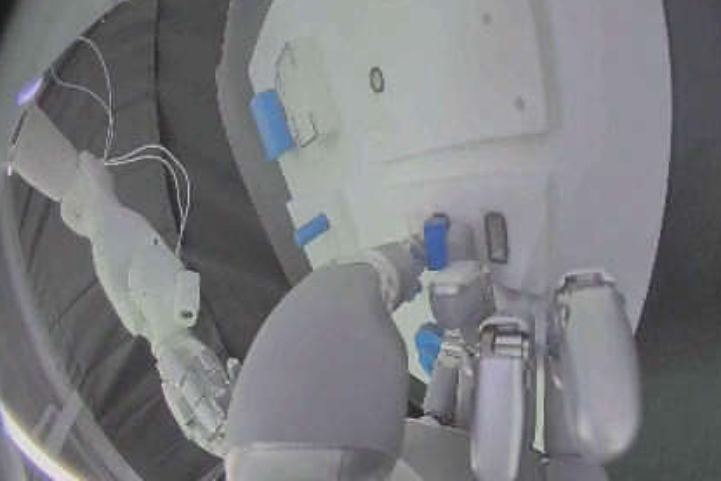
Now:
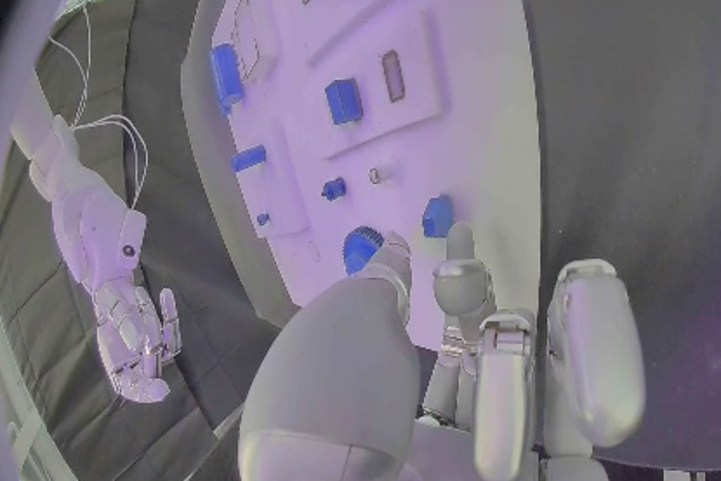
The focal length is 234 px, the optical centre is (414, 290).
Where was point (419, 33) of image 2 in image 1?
[538, 210]
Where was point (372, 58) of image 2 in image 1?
[473, 205]
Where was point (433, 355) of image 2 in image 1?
hidden
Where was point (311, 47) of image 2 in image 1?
[387, 148]
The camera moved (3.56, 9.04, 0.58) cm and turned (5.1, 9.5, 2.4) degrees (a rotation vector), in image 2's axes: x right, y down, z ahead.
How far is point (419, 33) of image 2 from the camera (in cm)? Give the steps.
In image 1: (538, 210)
Lens distortion: too large to triangulate
Depth ≈ 9.9 cm
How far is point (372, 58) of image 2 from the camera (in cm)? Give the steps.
In image 1: (473, 205)
Lens distortion: too large to triangulate
Depth ≈ 11.9 cm
